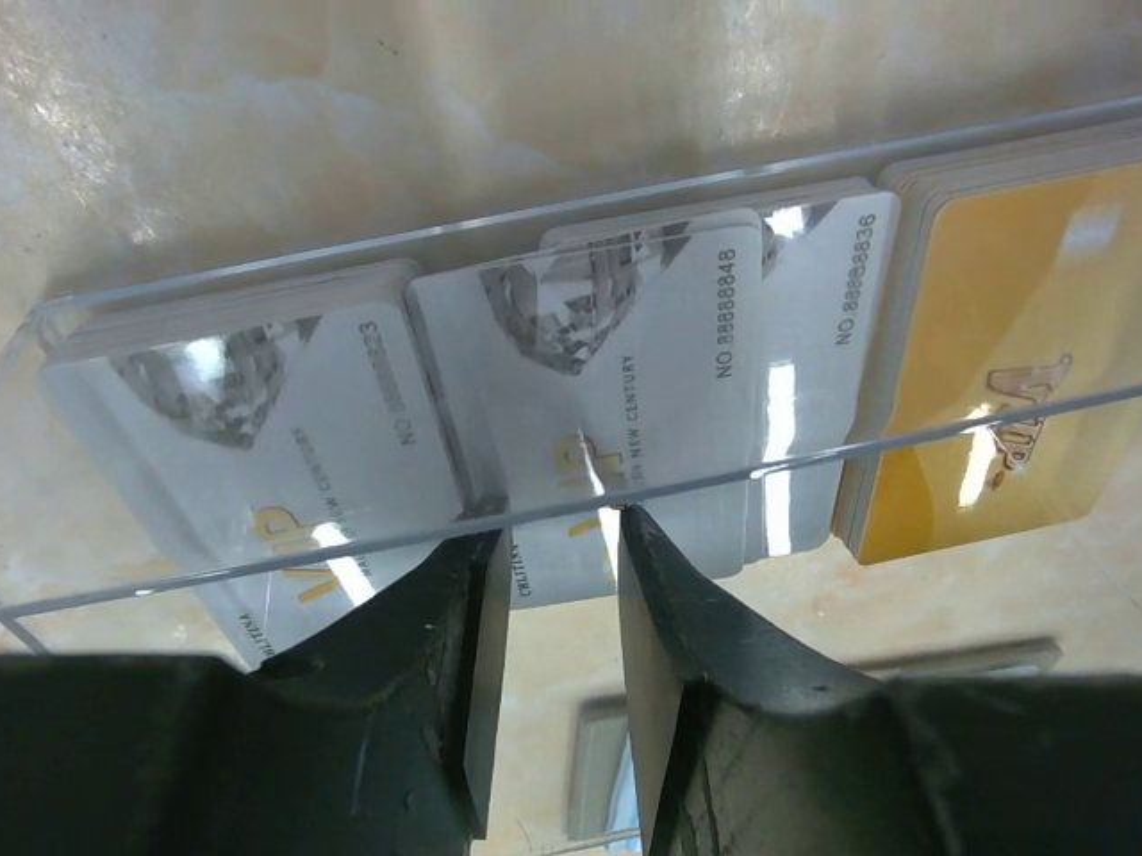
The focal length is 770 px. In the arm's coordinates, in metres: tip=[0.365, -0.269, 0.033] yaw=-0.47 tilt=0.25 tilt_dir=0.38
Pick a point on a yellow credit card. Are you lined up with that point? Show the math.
Yellow credit card: pixel (1067, 271)
Where the gripper would land: (557, 522)
Error right in the picture ≈ 0.080 m
Error up in the picture ≈ 0.052 m
Picture right, in the arm's axes = (cos(yaw), sin(yaw)) = (cos(-0.47), sin(-0.47)) = (0.892, -0.453)
Picture up, in the arm's axes = (-sin(yaw), cos(yaw)) = (0.453, 0.892)
Move = error right × picture right + error up × picture up = 0.080 × (0.892, -0.453) + 0.052 × (0.453, 0.892) = (0.095, 0.010) m
Target = tip + move = (0.365, -0.269) + (0.095, 0.010) = (0.460, -0.259) m
Length of the move = √(0.095² + 0.010²) = 0.096 m
Lined up (within 0.02 m)? 0.096 ≥ 0.02, so no
